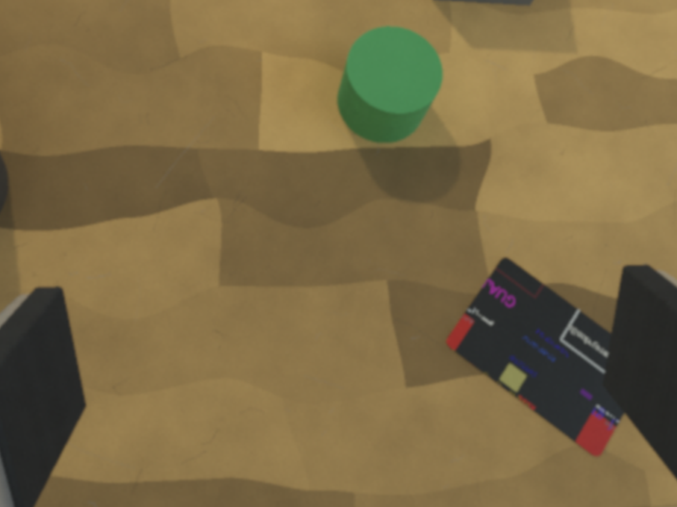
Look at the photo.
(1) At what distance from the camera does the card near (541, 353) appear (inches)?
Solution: Approximately 11.7 in.
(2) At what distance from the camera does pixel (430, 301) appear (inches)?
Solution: Approximately 11.7 in.
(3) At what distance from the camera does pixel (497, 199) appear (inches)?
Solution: Approximately 12.5 in.
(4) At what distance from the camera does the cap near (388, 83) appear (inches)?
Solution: Approximately 11.4 in.
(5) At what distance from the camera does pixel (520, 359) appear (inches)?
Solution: Approximately 11.7 in.
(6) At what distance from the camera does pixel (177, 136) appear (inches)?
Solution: Approximately 11.9 in.
